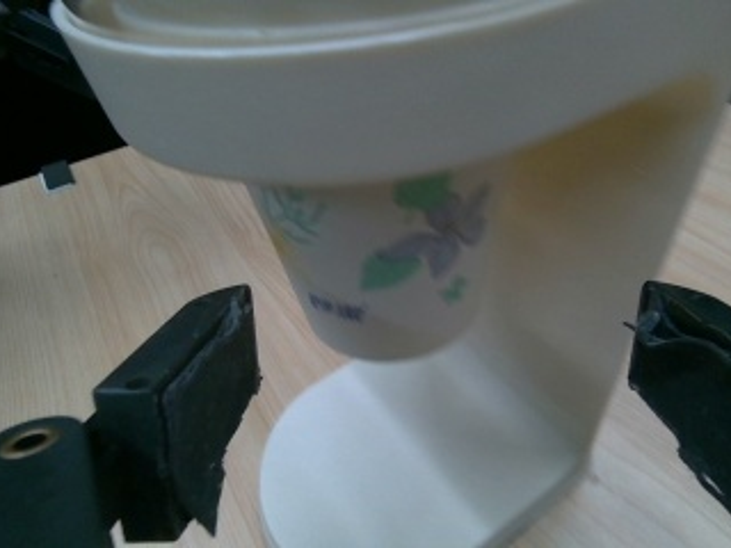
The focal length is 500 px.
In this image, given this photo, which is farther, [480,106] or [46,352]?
[46,352]

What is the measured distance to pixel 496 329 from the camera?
0.200m

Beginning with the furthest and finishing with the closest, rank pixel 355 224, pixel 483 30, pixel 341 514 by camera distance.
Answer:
pixel 341 514 > pixel 355 224 > pixel 483 30

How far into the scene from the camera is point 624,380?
0.224m

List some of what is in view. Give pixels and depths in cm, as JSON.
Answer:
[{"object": "lowest paper cup", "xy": [384, 275], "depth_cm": 10.3}, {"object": "collar", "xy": [375, 103], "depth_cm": 5.9}]

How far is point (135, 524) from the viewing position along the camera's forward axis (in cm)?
7.0

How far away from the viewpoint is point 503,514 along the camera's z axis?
176mm

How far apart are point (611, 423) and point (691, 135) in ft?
0.497

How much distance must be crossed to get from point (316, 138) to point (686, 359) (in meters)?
0.067

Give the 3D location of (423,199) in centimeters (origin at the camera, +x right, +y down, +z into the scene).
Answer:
(1.1, -1.4, 9.1)

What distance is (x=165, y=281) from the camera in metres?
0.315

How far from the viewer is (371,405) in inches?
8.61

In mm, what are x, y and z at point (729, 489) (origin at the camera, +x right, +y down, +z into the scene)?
(54, 32, 69)

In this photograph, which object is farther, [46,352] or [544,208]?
[46,352]

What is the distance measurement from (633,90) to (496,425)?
0.518ft

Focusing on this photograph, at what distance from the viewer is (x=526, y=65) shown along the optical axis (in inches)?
2.37

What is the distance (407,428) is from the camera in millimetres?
208

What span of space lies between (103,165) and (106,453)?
42.9cm
